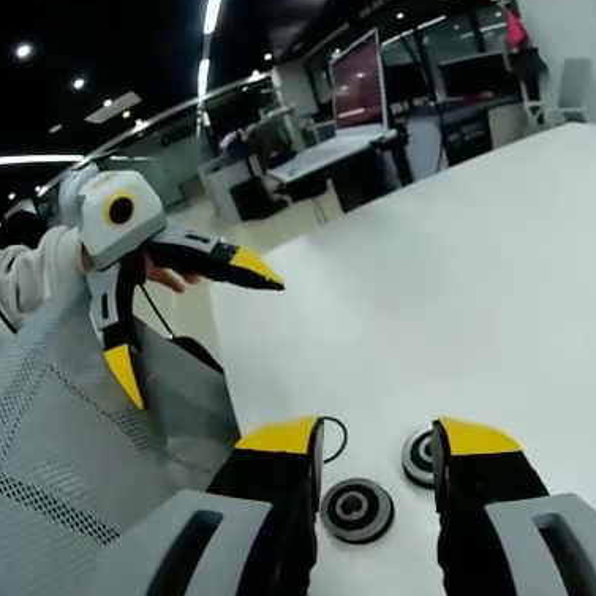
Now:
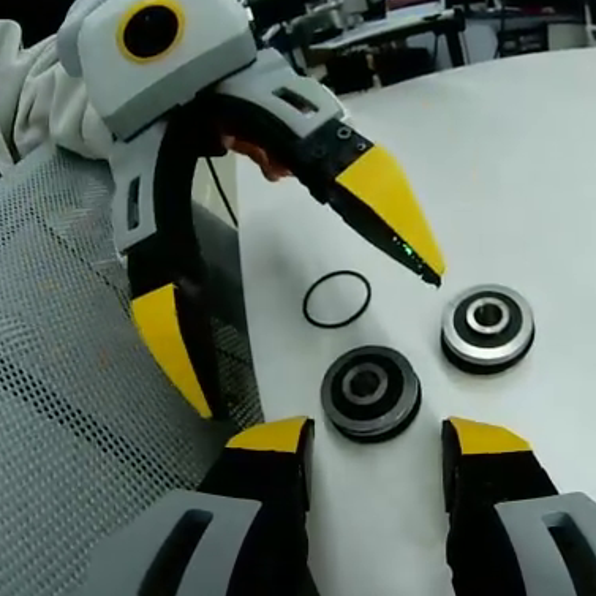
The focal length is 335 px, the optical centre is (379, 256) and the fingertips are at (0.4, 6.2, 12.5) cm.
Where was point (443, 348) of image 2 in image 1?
[408, 475]
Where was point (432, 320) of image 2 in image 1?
[397, 452]
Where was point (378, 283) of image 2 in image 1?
[352, 426]
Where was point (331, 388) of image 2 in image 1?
[327, 509]
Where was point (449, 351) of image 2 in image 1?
[412, 477]
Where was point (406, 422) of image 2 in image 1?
[384, 528]
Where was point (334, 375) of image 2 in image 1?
[328, 501]
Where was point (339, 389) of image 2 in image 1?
[333, 510]
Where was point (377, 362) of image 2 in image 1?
[358, 490]
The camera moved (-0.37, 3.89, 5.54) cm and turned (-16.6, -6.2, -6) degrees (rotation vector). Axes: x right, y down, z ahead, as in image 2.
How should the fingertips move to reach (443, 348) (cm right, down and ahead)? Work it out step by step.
Match in image 1: (408, 475)
Lens distortion: too large to triangulate
Estimated depth ≈ 14.7 cm
Right of the camera ≈ 2.9 cm
Down from the camera ≈ 4.2 cm
From the fingertips = (right, down, depth) - fingertips = (2.9, 4.2, 14.7) - (0.4, 6.2, 12.5) = (2.5, -2.0, 2.2) cm
Would closing now pinch that exact spot? no
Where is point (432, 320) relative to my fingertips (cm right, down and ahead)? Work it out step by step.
Match in image 1: (397, 452)
Lens distortion: too large to triangulate
Estimated depth ≈ 17.1 cm
Right of the camera = (x - centre x) × depth / focal length = (432 - 379) × 17.1 / 335 = 2.7 cm
Down from the camera = (y - centre y) × depth / focal length = (320 - 256) × 17.1 / 335 = 3.3 cm
From the fingertips = (right, down, depth) - fingertips = (2.7, 3.3, 17.1) - (0.4, 6.2, 12.5) = (2.3, -2.9, 4.6) cm
Would closing now pinch that exact spot? no
